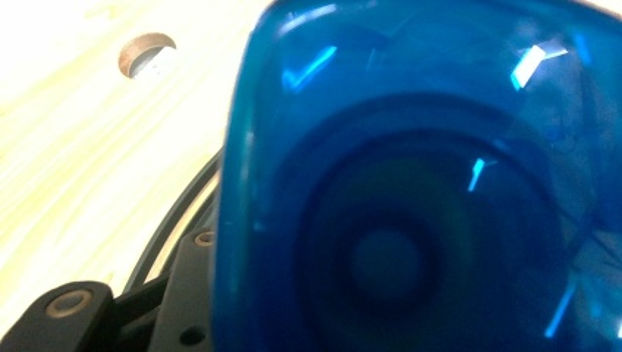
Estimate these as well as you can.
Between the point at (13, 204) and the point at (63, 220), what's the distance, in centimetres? 4.1
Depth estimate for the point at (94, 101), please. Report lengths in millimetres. 251
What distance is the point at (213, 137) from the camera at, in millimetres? 236
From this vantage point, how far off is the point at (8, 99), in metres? 0.255
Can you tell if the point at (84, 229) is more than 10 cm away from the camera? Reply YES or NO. YES
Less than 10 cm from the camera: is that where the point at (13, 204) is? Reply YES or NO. NO
